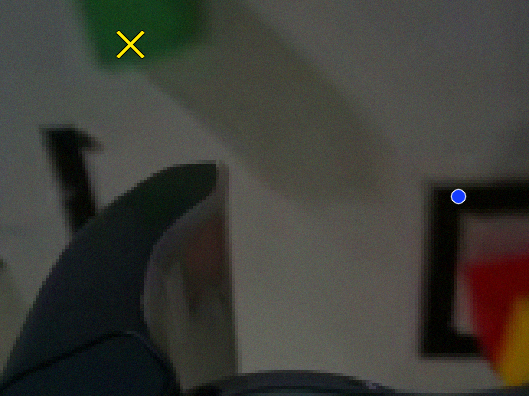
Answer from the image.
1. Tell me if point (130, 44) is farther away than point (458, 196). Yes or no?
No
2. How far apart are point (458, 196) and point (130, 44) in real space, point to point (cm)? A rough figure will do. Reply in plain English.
The direct distance between point (458, 196) and point (130, 44) works out to 17 centimetres.
